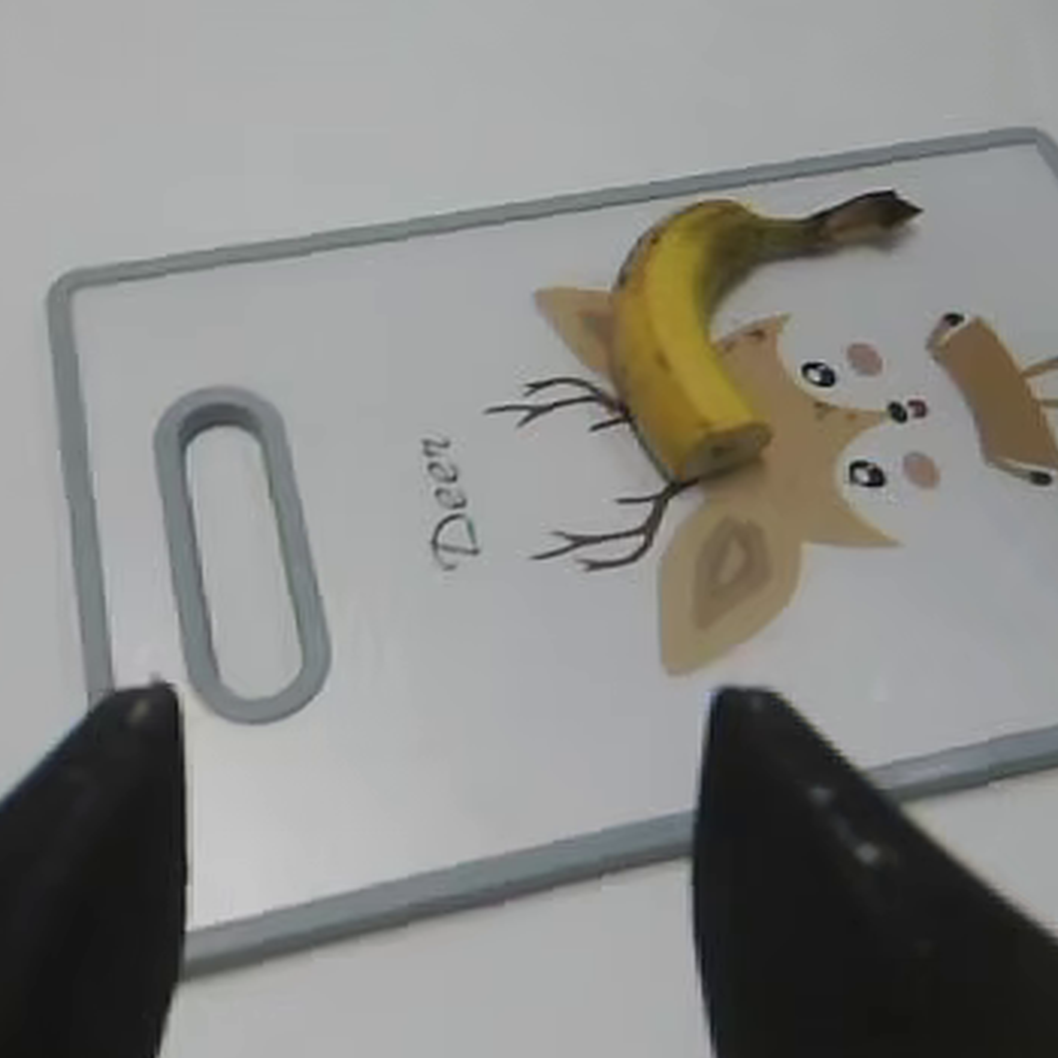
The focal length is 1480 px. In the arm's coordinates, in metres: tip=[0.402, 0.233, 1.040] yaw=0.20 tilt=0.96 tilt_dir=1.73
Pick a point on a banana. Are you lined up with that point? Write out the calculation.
Banana: at (699, 427)
Where the gripper would land if it went straight down: below the picture
Offset right in the picture ≈ 0.095 m
Offset up in the picture ≈ 0.201 m
Picture right, in the arm's axes = (cos(yaw), sin(yaw)) = (cos(0.20), sin(0.20)) = (0.980, 0.199)
Picture up, in the arm's axes = (-sin(yaw), cos(yaw)) = (-0.199, 0.980)
Move = offset right * picture right + offset up * picture up = 0.095 * (0.980, 0.199) + 0.201 * (-0.199, 0.980) = (0.053, 0.216) m
Target = tip + move = (0.402, 0.233) + (0.053, 0.216) = (0.455, 0.449) m
Length of the move = sqrt(0.053^2 + 0.216^2) = 0.222 m
Lined up (within 0.02 m)? 0.222 >= 0.02, so no
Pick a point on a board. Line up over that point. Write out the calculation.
Board: at (1008, 548)
Where the gripper would land if it went straight down: below the picture
Offset right in the picture ≈ 0.193 m
Offset up in the picture ≈ 0.180 m
Picture right, in the arm's axes = (cos(yaw), sin(yaw)) = (cos(0.20), sin(0.20)) = (0.980, 0.199)
Picture up, in the arm's axes = (-sin(yaw), cos(yaw)) = (-0.199, 0.980)
Move = offset right * picture right + offset up * picture up = 0.193 * (0.980, 0.199) + 0.180 * (-0.199, 0.980) = (0.153, 0.215) m
Target = tip + move = (0.402, 0.233) + (0.153, 0.215) = (0.555, 0.448) m
Length of the move = sqrt(0.153^2 + 0.215^2) = 0.264 m
Lined up before moving (within 0.02 m)? 0.264 >= 0.02, so no
